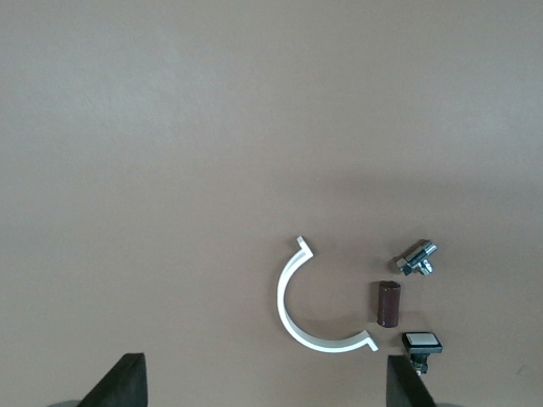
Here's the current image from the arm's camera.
What's the 3D distance the point at (140,71) to the point at (423,142)?
(a) 8.3 in
(b) 15.0 in
(c) 4.6 in
(d) 2.5 in
(b)
Estimate depth: the point at (140,71).
(a) 20.9 in
(b) 14.1 in
(a)
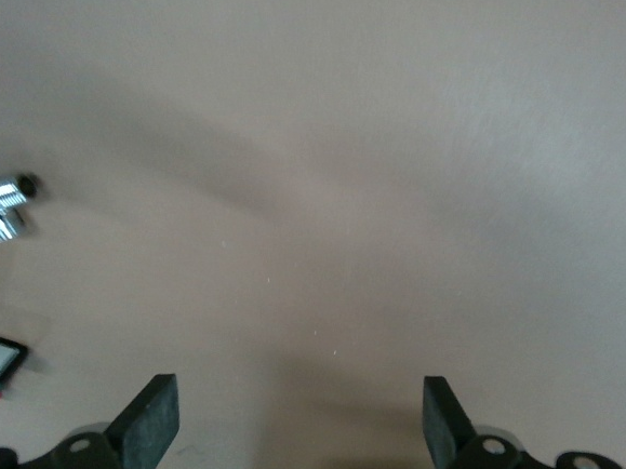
What's the 3D distance the point at (430,340) to the point at (318,165)?
(a) 20.9 in
(b) 6.9 in
(c) 12.0 in
(d) 4.0 in
(b)
Estimate depth: the point at (602,98).
(a) 10.4 in
(b) 3.6 in
(c) 2.1 in
(d) 6.1 in
(a)
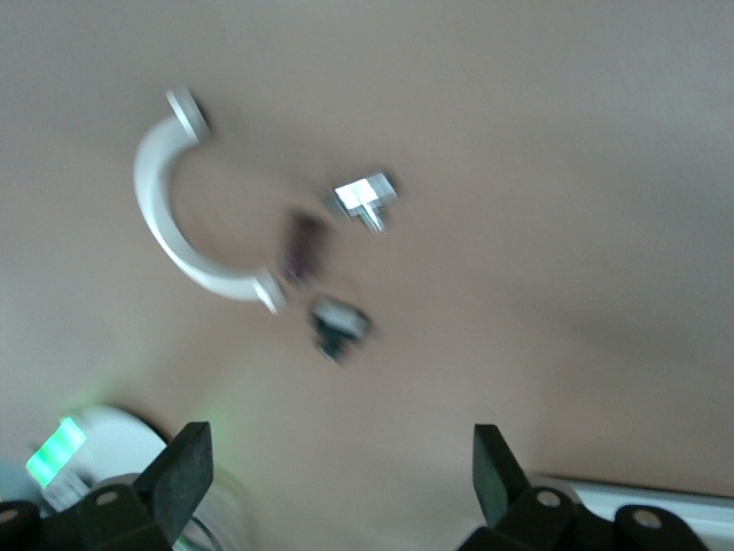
What's the 3D distance the point at (705,111) to the point at (16,210)?
(a) 6.6 in
(b) 12.8 in
(c) 25.0 in
(c)
Estimate depth: the point at (155,303).
(a) 13.4 in
(b) 28.3 in
(c) 19.5 in
(d) 9.2 in
(c)
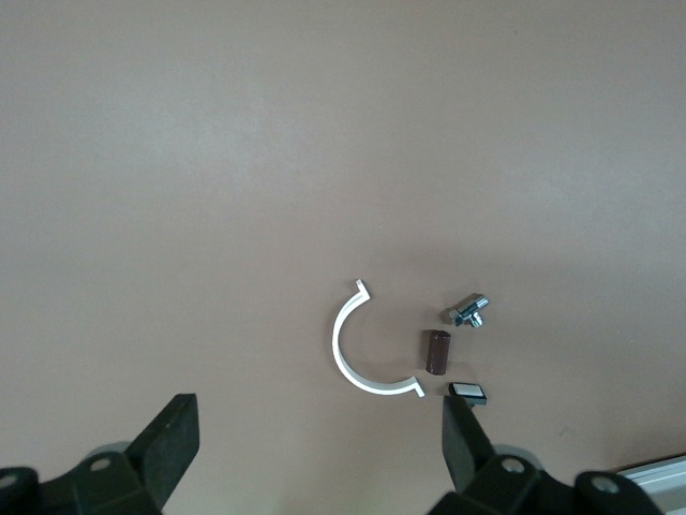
What's the 3D distance the point at (567,376) to the point at (557,71)?
(a) 3.1 in
(b) 5.5 in
(c) 17.7 in
(d) 9.9 in
(c)
Estimate depth: the point at (312,58).
(a) 77.1 in
(b) 33.5 in
(c) 50.8 in
(d) 22.1 in
(d)
